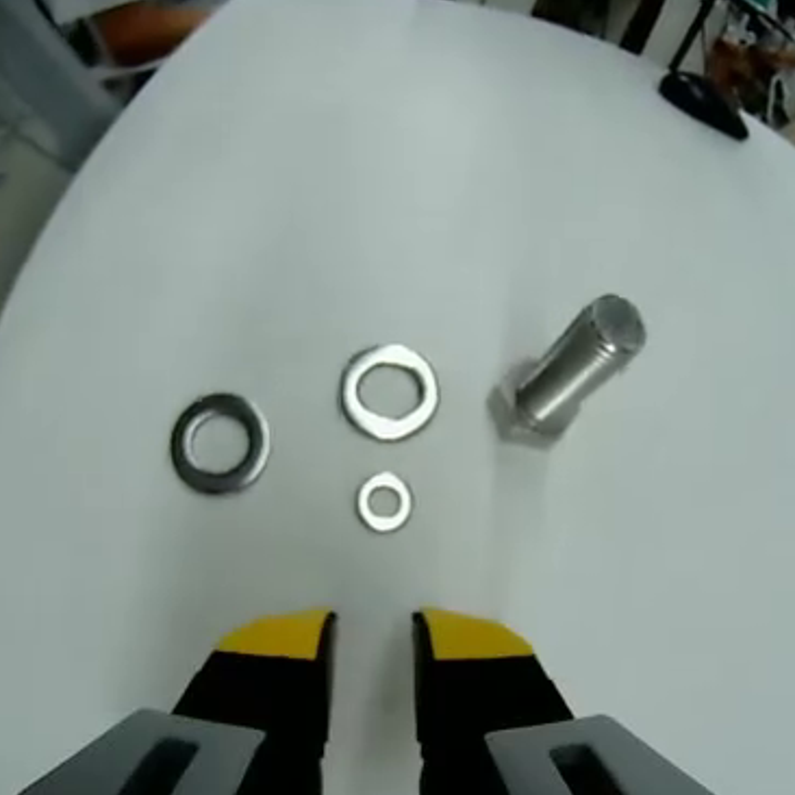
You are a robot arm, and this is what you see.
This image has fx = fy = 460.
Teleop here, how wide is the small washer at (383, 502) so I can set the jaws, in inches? 0.7 inches.
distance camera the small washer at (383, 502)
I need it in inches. 5.9 inches.
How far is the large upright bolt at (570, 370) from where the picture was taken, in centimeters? 11.8 centimeters.
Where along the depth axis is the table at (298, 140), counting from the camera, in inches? 8.3 inches.
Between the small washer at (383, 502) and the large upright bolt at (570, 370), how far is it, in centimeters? 7.2 centimeters.
